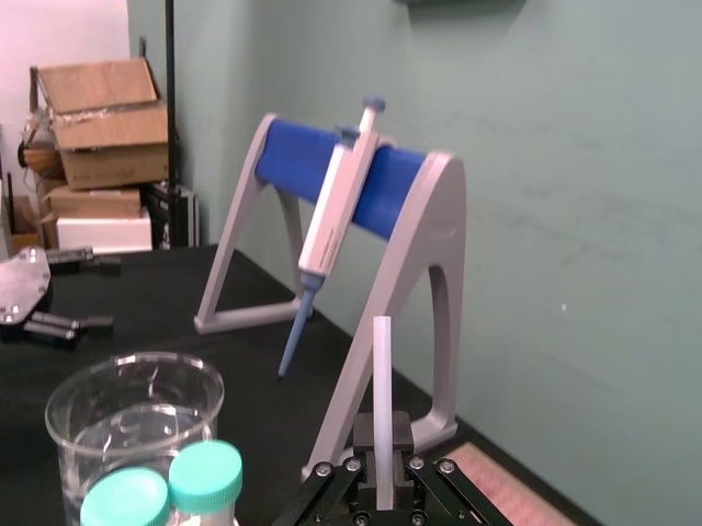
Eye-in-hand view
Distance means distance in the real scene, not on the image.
### how far away is the point at <591, 144> from the point at <363, 22>
Around 54.7 centimeters

### Which of these is closer to the viewer: the point at <199, 271> or the point at <212, 77>?
The point at <199, 271>

### In terms of depth, which comes first from the camera: the point at <363, 22> or the point at <348, 266>?
The point at <363, 22>

### Of the point at <31, 45> and the point at <591, 144>, which is a longer way from the camera?
The point at <31, 45>

### Let me check the distance from the point at <274, 320> to the point at <199, 271>.
Around 21.0 centimeters

### Give the 3D distance separating the point at <212, 77> and the point at <348, 266>.
Around 94.9 centimeters

### I'd like the distance from the camera to the point at <274, 320>.
Around 60.5 centimeters

